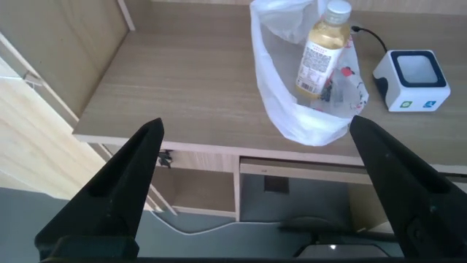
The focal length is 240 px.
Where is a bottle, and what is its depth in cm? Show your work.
Position in the image: (330, 33)
Edge pixels: (307, 40), (339, 55)
Apparent size = √((339 − 307)² + (55 − 40)²) = 35 px
True size ≈ 6.1 cm
Distance from the camera = focal length × true size ÷ apparent size = 240 × 6.1 ÷ 35 = 41.8 cm
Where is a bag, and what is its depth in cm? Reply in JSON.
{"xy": [284, 18], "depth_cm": 54.5}
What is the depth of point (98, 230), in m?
0.072
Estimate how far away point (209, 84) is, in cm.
52.5
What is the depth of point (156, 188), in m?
0.803
